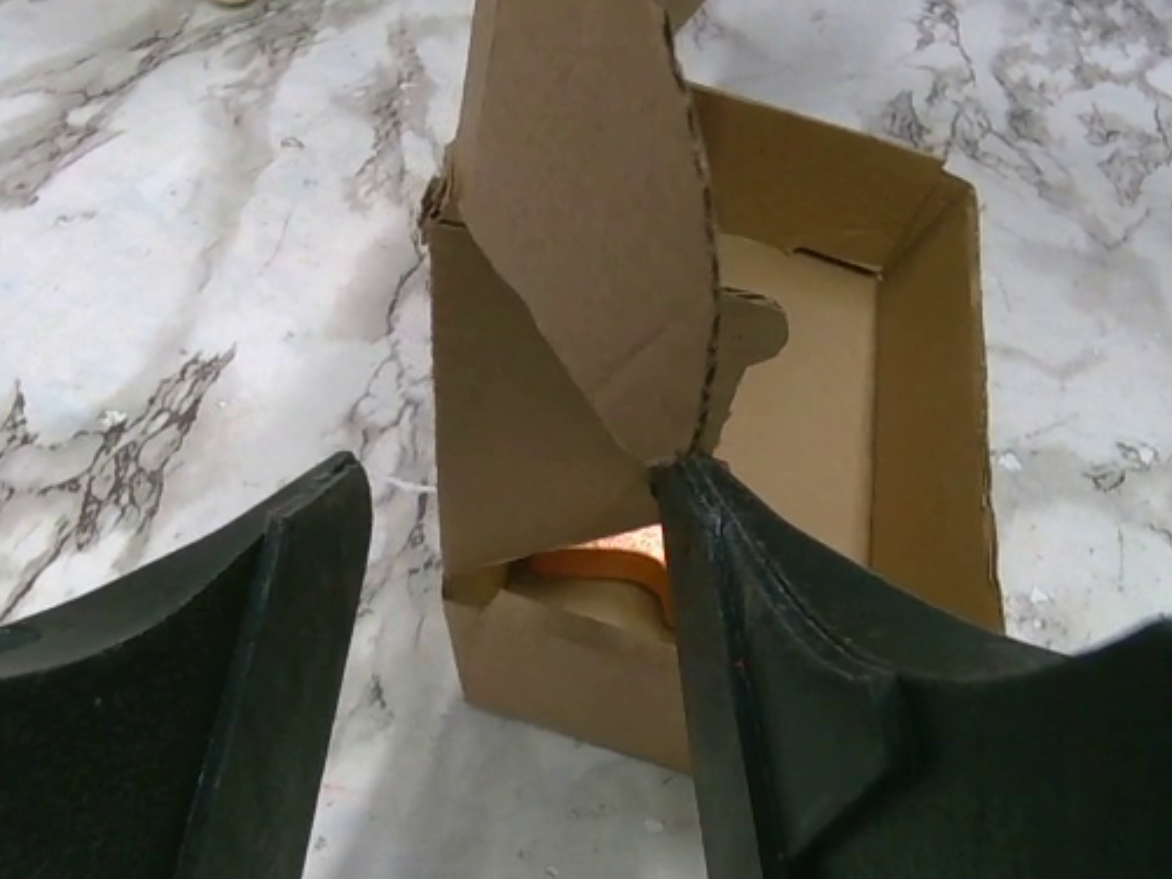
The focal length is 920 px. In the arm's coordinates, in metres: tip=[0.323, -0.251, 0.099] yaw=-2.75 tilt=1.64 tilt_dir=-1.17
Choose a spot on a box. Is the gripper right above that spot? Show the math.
Box: at (677, 270)
Spot straight below the gripper: (514, 472)
Offset right in the image ≈ 0.017 m
Offset up in the image ≈ -0.011 m, after correcting for the viewing angle (in raw pixels, the point is above the landing spot)
Image right, in the arm's axes = (cos(yaw), sin(yaw)) = (cos(-2.75), sin(-2.75)) = (-0.924, -0.382)
Image up, in the arm's axes = (-sin(yaw), cos(yaw)) = (0.382, -0.924)
Move = offset right × image right + offset up × image up = 0.017 × (-0.924, -0.382) + (-0.011) × (0.382, -0.924) = (-0.020, 0.004) m
Goal = tip + move = (0.323, -0.251) + (-0.020, 0.004) = (0.303, -0.247) m
Distance to move = √((-0.020)² + 0.004²) = 0.02040 m
Lined up (within 0.02 m)? 0.02040 ≥ 0.02, so no
